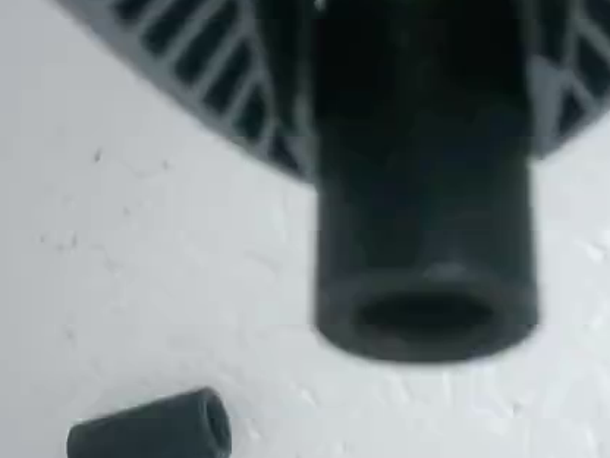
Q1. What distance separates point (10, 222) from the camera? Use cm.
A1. ~32.9 centimetres.

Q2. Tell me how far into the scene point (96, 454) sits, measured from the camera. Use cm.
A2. ~28.7 centimetres.

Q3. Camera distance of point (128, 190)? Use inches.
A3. ~12.8 inches.

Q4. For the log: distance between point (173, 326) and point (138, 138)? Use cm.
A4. ~9.1 centimetres.

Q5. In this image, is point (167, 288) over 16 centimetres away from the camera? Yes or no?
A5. Yes.

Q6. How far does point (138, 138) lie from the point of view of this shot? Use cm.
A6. ~32.7 centimetres.

